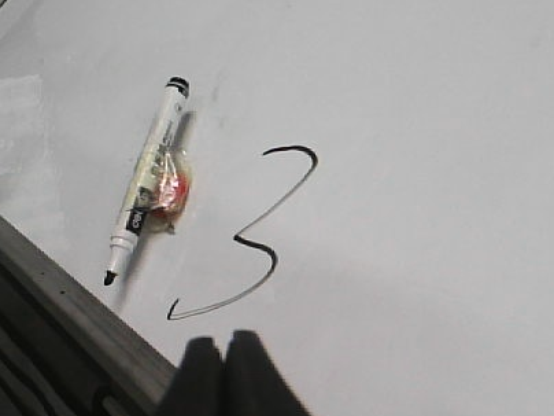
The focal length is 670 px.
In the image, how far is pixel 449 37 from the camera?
13.05 inches

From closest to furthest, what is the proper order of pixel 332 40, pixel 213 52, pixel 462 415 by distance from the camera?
pixel 462 415 < pixel 332 40 < pixel 213 52

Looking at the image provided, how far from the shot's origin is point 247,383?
9.3 centimetres

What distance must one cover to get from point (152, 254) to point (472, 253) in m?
0.184

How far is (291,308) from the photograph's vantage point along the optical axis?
29.8cm

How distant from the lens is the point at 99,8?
23.73 inches

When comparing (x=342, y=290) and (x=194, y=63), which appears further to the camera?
(x=194, y=63)

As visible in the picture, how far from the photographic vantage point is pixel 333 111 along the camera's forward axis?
1.152ft

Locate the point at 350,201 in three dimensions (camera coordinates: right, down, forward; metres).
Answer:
(0.034, -0.003, 0.312)

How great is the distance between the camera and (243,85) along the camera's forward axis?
0.412m

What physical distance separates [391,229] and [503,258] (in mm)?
50

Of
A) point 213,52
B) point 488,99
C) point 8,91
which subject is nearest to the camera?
point 488,99

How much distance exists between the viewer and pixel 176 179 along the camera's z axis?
38.7cm

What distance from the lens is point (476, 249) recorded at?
0.859 ft

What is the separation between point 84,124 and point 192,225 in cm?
18.5

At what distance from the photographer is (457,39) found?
32.8 cm

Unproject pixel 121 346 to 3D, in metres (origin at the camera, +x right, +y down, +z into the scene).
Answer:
(-0.081, 0.072, 0.346)

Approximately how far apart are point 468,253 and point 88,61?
1.321 ft

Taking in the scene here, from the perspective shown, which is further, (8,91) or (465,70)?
(8,91)

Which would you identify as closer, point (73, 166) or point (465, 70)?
point (465, 70)

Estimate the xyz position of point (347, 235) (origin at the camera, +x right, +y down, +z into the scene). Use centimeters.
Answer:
(3.1, 1.2, 30.2)

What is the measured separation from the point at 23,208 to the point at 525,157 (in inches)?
14.25

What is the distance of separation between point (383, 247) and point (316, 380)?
0.062 meters
